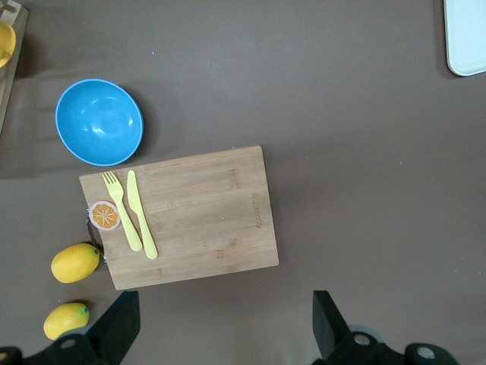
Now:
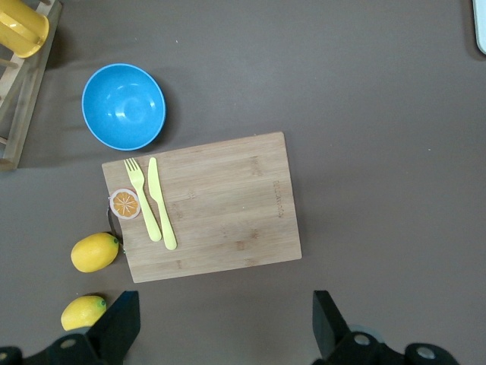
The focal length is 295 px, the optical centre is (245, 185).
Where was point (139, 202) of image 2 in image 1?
[119, 214]
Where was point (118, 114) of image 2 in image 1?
[94, 128]
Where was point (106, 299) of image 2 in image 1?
[89, 306]
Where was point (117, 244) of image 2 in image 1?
[98, 255]
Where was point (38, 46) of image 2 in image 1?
[5, 59]
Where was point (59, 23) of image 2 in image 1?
[26, 31]
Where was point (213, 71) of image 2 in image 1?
[191, 84]
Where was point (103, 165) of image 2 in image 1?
[81, 177]
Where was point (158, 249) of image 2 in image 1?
[139, 258]
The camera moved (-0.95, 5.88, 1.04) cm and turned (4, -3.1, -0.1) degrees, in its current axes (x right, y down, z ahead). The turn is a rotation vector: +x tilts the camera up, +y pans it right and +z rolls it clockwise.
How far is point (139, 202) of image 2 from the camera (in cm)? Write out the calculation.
Same point in image 1: (119, 214)
Lens distortion: small
Without the rotation = (119, 214) rotated by (-4, 3.1, 0.1) degrees = (136, 234)
Disparity in y = 234 - 202 = 32 px
Pixels from centre = 234 - 185 = 49 px
Depth = (focal length * move down - pixels from centre * move ahead) / disparity = (295 * 5.88 - 49 * 1.04) / 32 = (1734.6 - 50.96) / 32 = 1683.64 / 32 = 52.6 cm
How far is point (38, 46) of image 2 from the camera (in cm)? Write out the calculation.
Same point in image 1: (5, 59)
Lens distortion: small
Without the rotation = (5, 59) rotated by (-4, 3.1, 0.1) degrees = (36, 87)
Disparity in y = 87 - 46 = 41 px
Pixels from centre = 87 - 185 = -98 px
Depth = (focal length * move down - pixels from centre * move ahead) / disparity = (295 * 5.88 - (-98) * 1.04) / 41 = (1734.6 - (-101.92)) / 41 = 1836.52 / 41 = 44.8 cm
